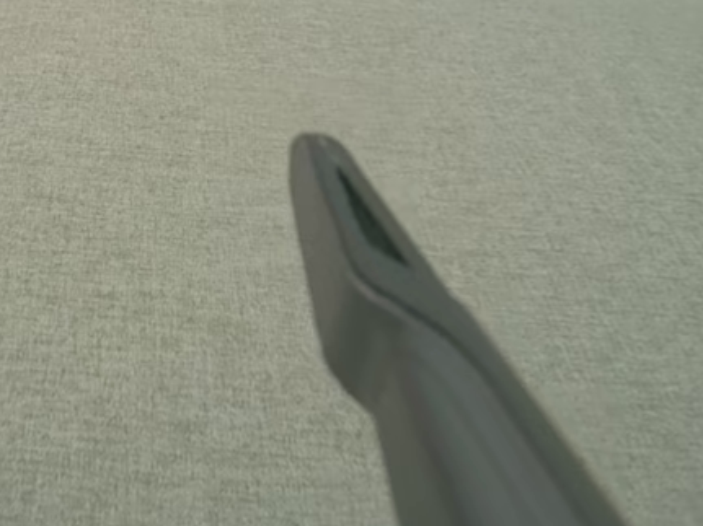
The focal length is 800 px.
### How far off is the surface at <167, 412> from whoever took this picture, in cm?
Approximately 20.5 centimetres

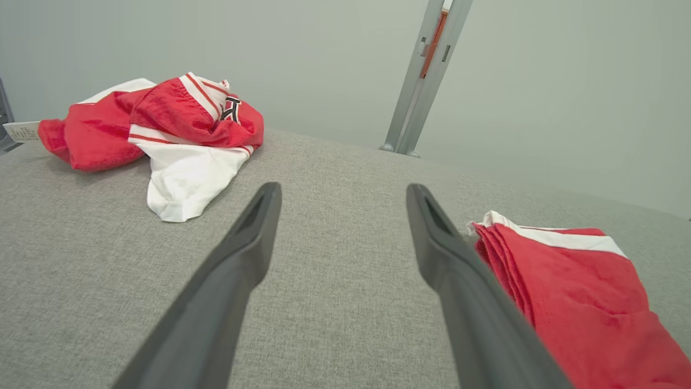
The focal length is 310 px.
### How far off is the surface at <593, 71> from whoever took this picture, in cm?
Approximately 68.1 centimetres

